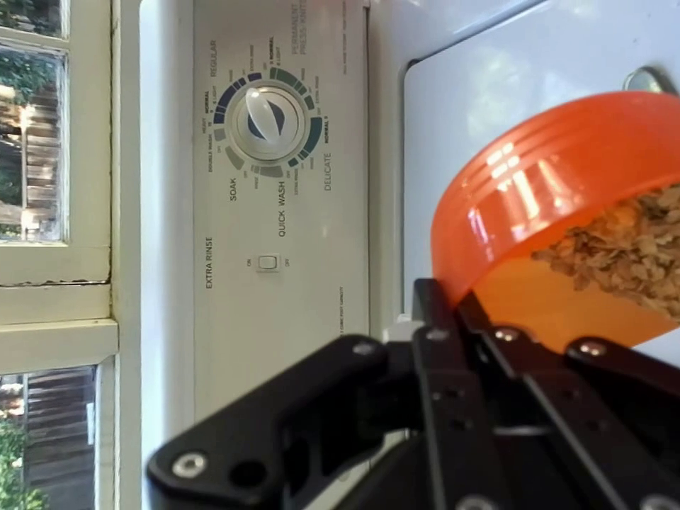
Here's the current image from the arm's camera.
What distance is the orange bowl @ (561,170) from the camera at? About 132 mm
Which is nearest the camera out of the surface at (207,218) and the surface at (98,70)? The surface at (207,218)
As seen in the photo, which lies farther from the camera: the surface at (338,32) or the surface at (537,445)? The surface at (338,32)
